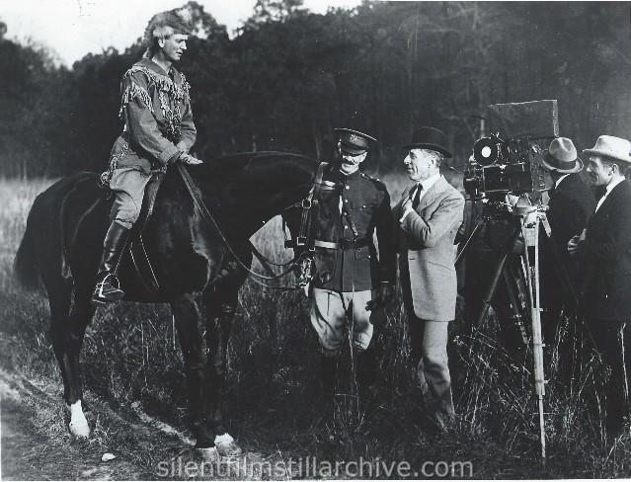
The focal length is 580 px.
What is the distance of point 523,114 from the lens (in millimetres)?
4055

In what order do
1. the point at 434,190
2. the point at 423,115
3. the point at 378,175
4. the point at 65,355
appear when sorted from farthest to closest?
the point at 378,175, the point at 423,115, the point at 65,355, the point at 434,190

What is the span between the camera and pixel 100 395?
5.21 metres

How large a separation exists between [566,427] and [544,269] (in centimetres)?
132

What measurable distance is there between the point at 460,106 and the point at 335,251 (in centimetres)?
395

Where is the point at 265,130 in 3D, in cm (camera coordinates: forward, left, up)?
(846, 74, 162)

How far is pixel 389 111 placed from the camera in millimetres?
7848

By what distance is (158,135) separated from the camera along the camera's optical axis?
4191 mm

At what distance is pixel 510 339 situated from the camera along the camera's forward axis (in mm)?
4551

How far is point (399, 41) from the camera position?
667 cm

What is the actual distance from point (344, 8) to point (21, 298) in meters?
4.58

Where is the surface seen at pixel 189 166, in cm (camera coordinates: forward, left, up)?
(424, 93, 55)

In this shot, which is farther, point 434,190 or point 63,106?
point 63,106

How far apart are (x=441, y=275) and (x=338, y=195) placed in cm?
87

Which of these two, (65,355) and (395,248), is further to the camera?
(65,355)

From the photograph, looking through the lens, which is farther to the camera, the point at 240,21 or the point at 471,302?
the point at 240,21

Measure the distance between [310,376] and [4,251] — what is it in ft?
14.7

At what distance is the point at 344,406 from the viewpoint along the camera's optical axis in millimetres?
4137

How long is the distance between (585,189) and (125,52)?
511 cm

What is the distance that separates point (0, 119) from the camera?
5027 millimetres

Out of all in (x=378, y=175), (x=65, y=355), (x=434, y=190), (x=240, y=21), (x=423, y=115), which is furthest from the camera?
(x=378, y=175)

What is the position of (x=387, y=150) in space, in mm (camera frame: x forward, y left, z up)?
(8836, -1107, 1387)

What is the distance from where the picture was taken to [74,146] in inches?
257
